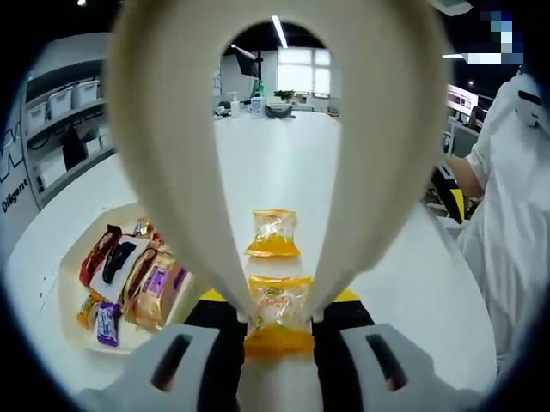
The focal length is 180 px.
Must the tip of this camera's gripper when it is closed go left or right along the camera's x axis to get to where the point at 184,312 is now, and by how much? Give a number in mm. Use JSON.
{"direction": "left", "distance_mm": 72}

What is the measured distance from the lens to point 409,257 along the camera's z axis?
0.524ft

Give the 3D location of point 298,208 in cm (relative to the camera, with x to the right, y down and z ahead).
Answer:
(2.6, 0.4, 23.9)

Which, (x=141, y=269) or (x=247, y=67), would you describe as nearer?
(x=141, y=269)

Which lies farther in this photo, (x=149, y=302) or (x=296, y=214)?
(x=296, y=214)

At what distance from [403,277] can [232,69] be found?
477.2cm

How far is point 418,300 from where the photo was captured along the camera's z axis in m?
0.115

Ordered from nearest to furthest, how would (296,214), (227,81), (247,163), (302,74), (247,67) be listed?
(296,214) < (247,163) < (247,67) < (227,81) < (302,74)

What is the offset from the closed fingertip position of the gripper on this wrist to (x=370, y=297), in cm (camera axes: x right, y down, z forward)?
(8.2, 3.0, 0.4)

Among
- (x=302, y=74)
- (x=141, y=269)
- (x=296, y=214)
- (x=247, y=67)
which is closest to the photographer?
(x=141, y=269)

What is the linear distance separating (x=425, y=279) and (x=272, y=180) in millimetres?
268

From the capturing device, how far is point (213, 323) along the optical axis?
0.064 metres

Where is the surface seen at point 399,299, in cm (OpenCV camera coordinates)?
(10.9, 8.6, 12.1)

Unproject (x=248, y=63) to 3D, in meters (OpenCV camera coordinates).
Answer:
(-0.319, -1.499, 1.466)

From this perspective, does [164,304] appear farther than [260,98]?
No

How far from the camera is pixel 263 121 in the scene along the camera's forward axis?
2.949 ft

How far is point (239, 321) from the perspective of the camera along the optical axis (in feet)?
0.226

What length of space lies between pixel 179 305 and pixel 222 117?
4.181ft

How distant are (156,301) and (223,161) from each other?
1.097ft

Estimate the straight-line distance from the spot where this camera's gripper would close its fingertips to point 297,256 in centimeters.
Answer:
3.9

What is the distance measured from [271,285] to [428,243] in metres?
0.208

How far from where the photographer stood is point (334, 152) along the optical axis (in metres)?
0.454

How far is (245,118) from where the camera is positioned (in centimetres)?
102.5

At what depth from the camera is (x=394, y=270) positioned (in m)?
0.148

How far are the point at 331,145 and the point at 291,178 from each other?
276 millimetres

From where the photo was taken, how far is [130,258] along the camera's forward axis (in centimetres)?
12.0

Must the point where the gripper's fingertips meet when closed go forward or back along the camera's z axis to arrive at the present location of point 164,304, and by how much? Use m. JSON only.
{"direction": "back", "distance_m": 0.024}
